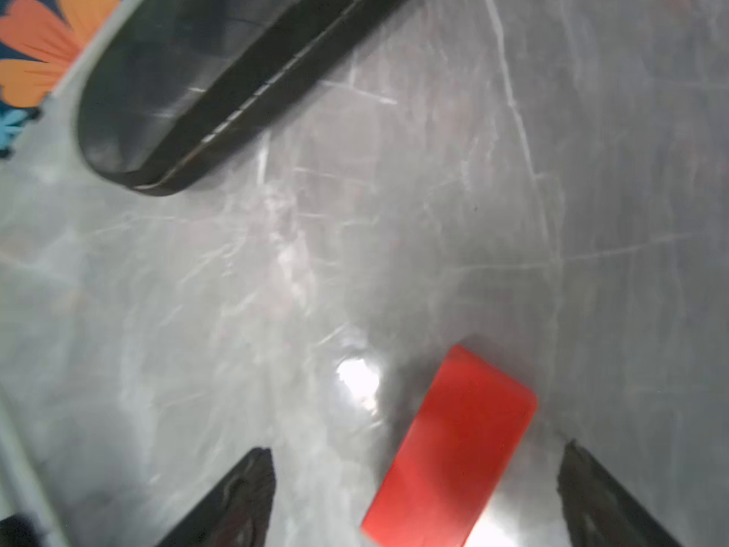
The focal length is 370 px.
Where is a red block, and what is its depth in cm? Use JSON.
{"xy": [468, 427], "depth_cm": 10.9}
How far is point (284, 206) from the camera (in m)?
0.145
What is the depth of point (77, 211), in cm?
17.2
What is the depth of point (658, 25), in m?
0.118
